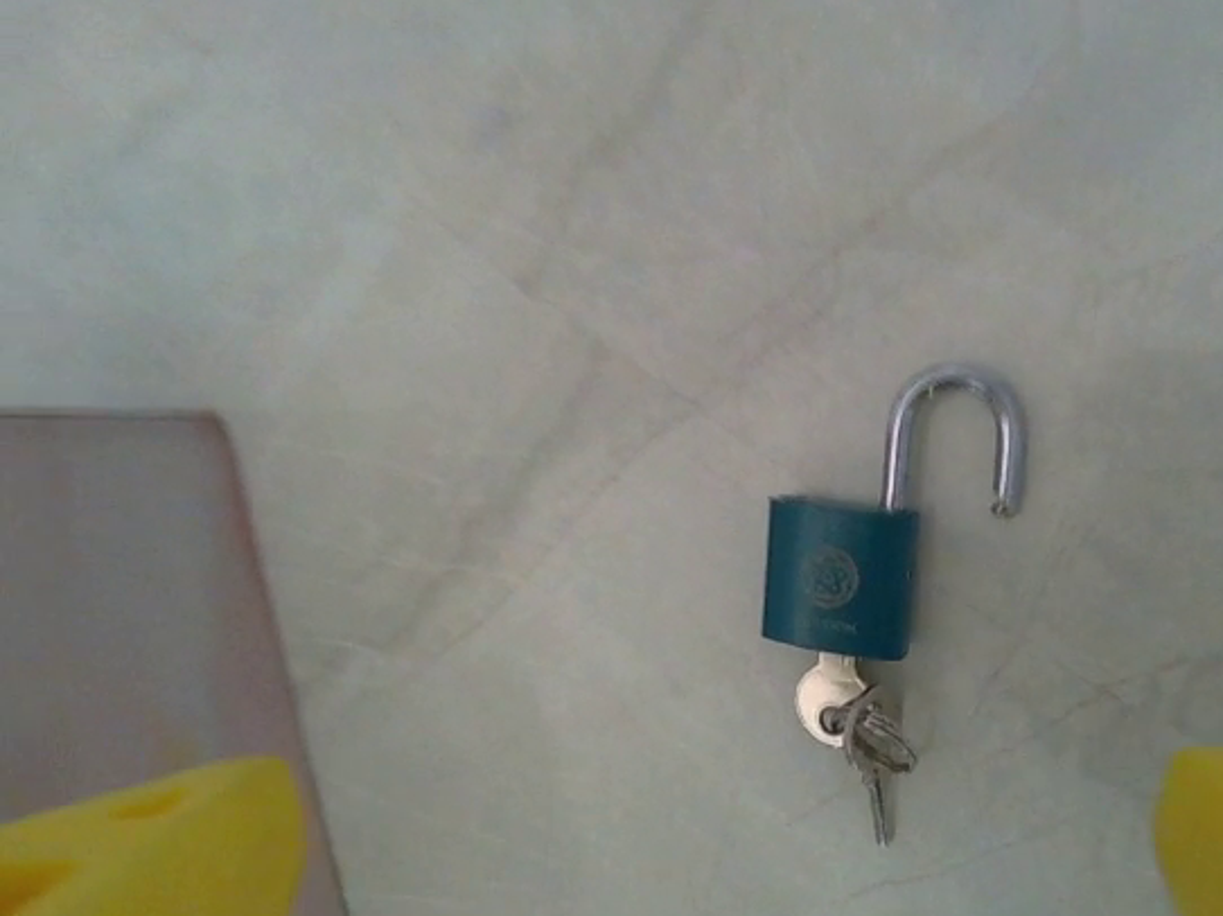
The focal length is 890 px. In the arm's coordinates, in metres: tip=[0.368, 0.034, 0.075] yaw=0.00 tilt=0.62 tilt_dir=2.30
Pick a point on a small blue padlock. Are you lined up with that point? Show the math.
Small blue padlock: at (840, 558)
Where the gripper would land if lowered vertically: (885, 667)
Error right in the image ≈ -0.005 m
Error up in the image ≈ 0.019 m
Image right, in the arm's axes = (cos(yaw), sin(yaw)) = (cos(0.00), sin(0.00)) = (1.000, 0.000)
Image up, in the arm's axes = (-sin(yaw), cos(yaw)) = (0.000, 1.000)
Move = error right × image right + error up × image up = -0.005 × (1.000, 0.000) + 0.019 × (0.000, 1.000) = (-0.005, 0.019) m
Goal = tip + move = (0.368, 0.034) + (-0.005, 0.019) = (0.363, 0.053) m
Length of the move = √((-0.005)² + 0.019²) = 0.01965 m
Lined up (within 0.02 m)? 0.01965 < 0.02, so yes
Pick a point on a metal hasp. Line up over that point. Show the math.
Metal hasp: at (964, 377)
Where the gripper would land if lowered vertically: (885, 667)
Error right in the image ≈ 0.014 m
Error up in the image ≈ 0.048 m
Image right, in the arm's axes = (cos(yaw), sin(yaw)) = (cos(0.00), sin(0.00)) = (1.000, 0.000)
Image up, in the arm's axes = (-sin(yaw), cos(yaw)) = (0.000, 1.000)
Move = error right × image right + error up × image up = 0.014 × (1.000, 0.000) + 0.048 × (0.000, 1.000) = (0.014, 0.048) m
Goal = tip + move = (0.368, 0.034) + (0.014, 0.048) = (0.382, 0.082) m
Length of the move = √(0.014² + 0.048²) = 0.050 m
Already lined up (within 0.02 m)? 0.050 ≥ 0.02, so no
